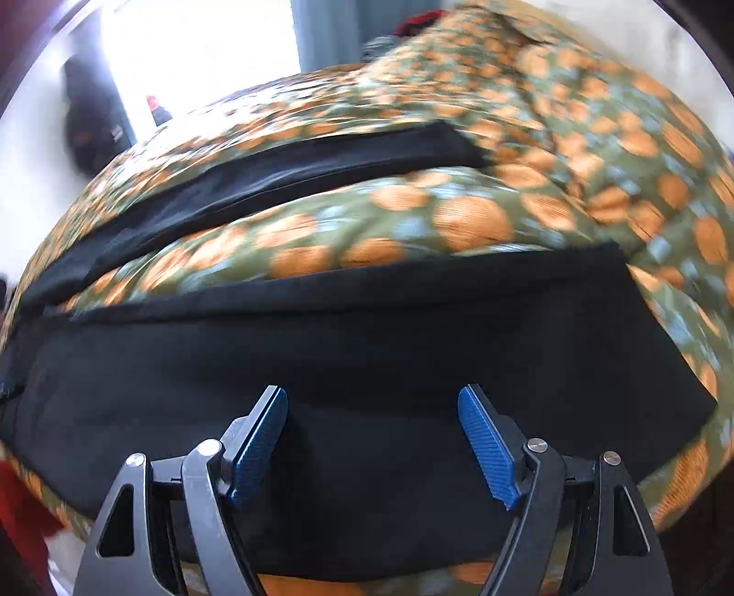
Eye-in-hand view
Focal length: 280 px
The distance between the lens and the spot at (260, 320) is 14.8 cm.
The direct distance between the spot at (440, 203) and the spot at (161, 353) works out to 20.8 cm.
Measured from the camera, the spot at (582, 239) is 15.6 cm away.
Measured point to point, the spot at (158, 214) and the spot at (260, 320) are 27.0 cm apart.
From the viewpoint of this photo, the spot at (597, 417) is 9.2 cm away.
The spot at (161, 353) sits 14.2 cm from the camera.
